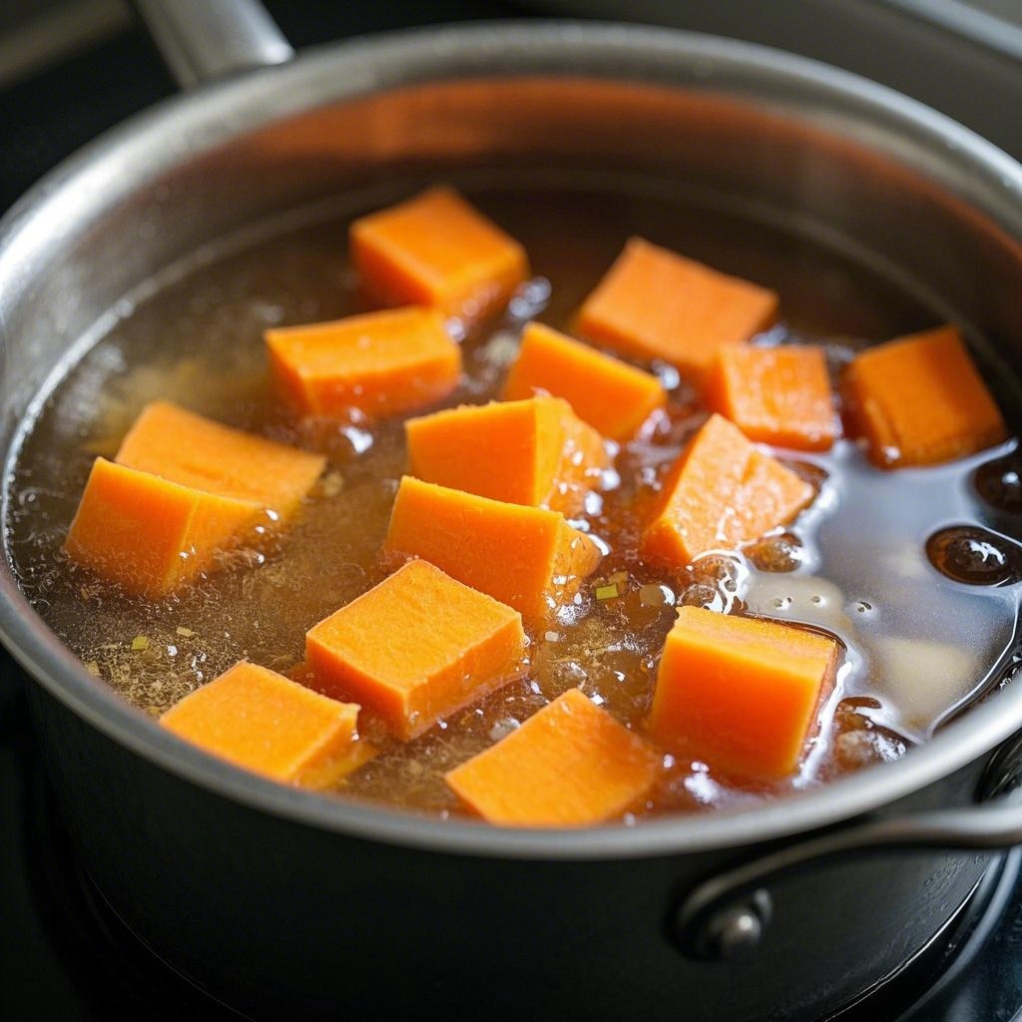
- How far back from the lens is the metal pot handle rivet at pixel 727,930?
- ~351 mm
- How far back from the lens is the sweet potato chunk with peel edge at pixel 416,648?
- ~401 mm
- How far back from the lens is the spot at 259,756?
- ~380 mm
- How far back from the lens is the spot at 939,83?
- ~554 mm
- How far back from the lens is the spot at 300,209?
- ~543 mm
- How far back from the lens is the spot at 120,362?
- ~495 mm
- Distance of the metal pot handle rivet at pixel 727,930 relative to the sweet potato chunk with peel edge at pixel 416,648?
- ~86 mm
